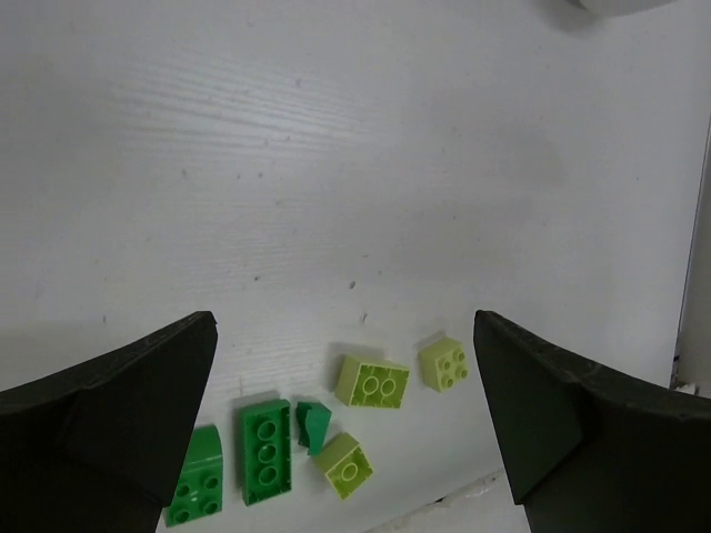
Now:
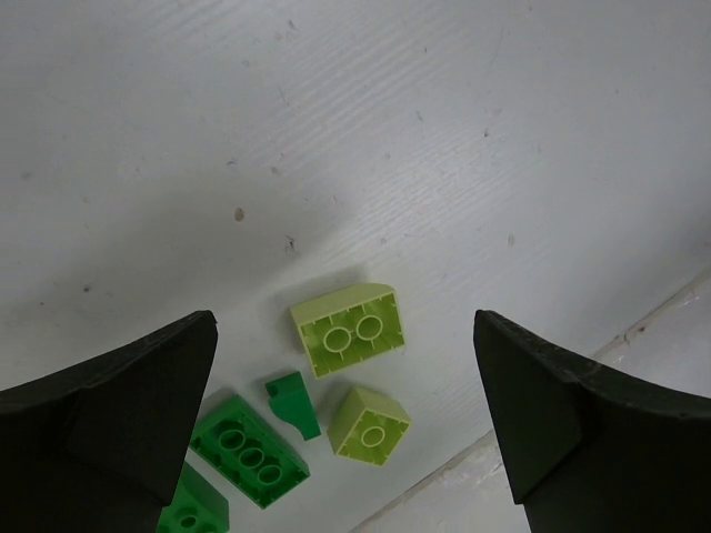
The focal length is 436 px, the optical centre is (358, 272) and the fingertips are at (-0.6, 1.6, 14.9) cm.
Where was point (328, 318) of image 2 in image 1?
[372, 368]
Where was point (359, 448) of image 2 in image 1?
[338, 477]
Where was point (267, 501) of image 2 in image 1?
[253, 500]
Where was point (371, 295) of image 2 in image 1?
[397, 366]
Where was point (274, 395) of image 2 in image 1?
[311, 408]
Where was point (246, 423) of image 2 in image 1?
[278, 423]
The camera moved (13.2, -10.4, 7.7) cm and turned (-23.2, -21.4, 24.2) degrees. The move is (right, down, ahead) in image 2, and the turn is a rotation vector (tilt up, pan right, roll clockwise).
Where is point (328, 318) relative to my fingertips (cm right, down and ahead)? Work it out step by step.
Match in image 1: (372, 368)
Lens distortion: small
Corrected for the turn = (372, 368) rotated by (23.2, 21.4, -24.2) degrees = (546, 140)
Disparity in x = 546 - 328 = 218 px
Pixels from centre = 546 - 358 = 188 px
Depth = (focal length · move right - pixels from centre · move ahead) / disparity = (436 · 13.2 - 188 · 7.7) / 218 = (5755.2 - 1447.6) / 218 = 4307.6 / 218 = 19.8 cm
Right of the camera = (x - centre x) · depth / focal length = (328 - 358) · 19.8 / 436 = -1.4 cm
Down from the camera = (y - centre y) · depth / focal length = (318 - 272) · 19.8 / 436 = 2.1 cm
Offset = (right, down, depth) - fingertips = (-1.4, 2.1, 19.8) - (-0.6, 1.6, 14.9) = (-0.8, 0.5, 4.9) cm
Between the fingers? no
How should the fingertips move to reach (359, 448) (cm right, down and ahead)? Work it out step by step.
Match in image 1: (338, 477)
Lens distortion: small
Corrected for the turn = (338, 477) rotated by (23.2, 21.4, -24.2) degrees = (547, 254)
Disparity in y = 254 - 448 = -194 px
Pixels from centre = 254 - 272 = -18 px
Depth = (focal length · move down - pixels from centre · move ahead) / disparity = (436 · (-10.4) - (-18) · 7.7) / (-194) = (-4534.4 - (-138.6)) / (-194) = -4395.8 / (-194) = 22.7 cm
Right of the camera = (x - centre x) · depth / focal length = (359 - 358) · 22.7 / 436 = 0.1 cm
Down from the camera = (y - centre y) · depth / focal length = (448 - 272) · 22.7 / 436 = 9.2 cm
Offset = (right, down, depth) - fingertips = (0.1, 9.2, 22.7) - (-0.6, 1.6, 14.9) = (0.7, 7.6, 7.8) cm
Between the fingers? no
